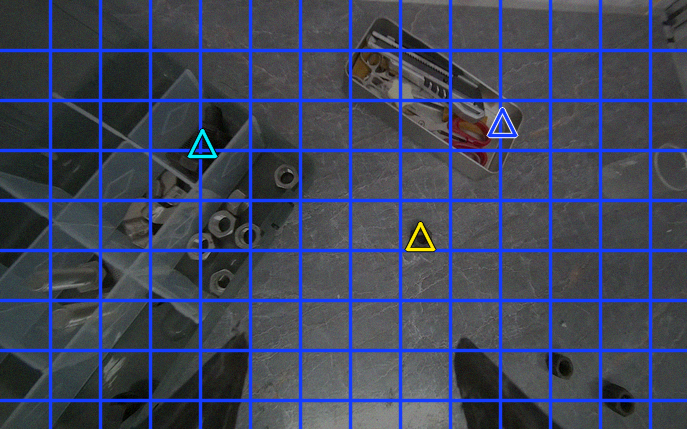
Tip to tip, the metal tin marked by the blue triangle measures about 21 centimetres.
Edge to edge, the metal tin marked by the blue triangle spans 10 centimetres.
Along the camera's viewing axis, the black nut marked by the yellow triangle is 26 centimetres out.
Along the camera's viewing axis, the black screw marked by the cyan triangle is 21 centimetres out.
